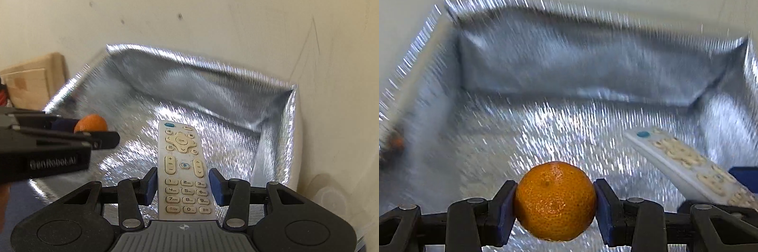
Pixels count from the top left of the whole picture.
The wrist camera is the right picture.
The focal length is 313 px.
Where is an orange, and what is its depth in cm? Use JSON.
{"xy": [555, 200], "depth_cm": 11.3}
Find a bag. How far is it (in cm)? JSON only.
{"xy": [598, 74], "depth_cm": 25.9}
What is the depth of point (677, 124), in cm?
31.8
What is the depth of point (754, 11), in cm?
29.3
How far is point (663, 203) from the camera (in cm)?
27.7
